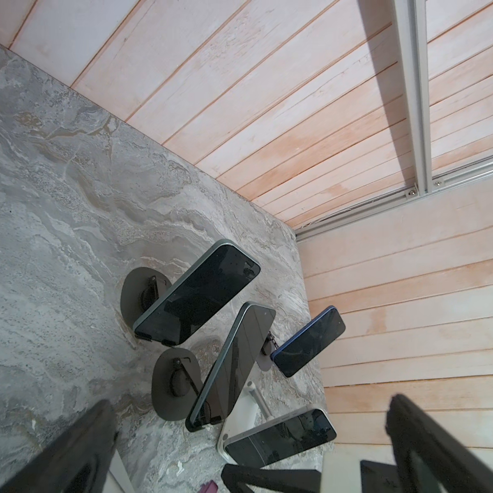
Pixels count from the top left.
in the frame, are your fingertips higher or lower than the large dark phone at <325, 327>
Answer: Lower.
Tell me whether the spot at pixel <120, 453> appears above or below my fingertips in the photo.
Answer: Below.
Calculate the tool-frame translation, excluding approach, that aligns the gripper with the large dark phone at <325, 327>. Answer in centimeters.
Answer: 14.5 cm to the right, 25.6 cm down.
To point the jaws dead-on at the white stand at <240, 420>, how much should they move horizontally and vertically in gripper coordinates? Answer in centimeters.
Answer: 1.2 cm to the left, 33.9 cm down.
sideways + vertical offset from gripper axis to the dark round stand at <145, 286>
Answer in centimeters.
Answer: 13.4 cm to the left, 10.9 cm down.
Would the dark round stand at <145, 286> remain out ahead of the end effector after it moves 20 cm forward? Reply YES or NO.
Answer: YES.
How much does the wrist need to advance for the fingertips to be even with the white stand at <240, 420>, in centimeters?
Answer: Roughly 22.9 cm.
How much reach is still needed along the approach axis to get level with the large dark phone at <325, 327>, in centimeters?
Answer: Roughly 34.0 cm.
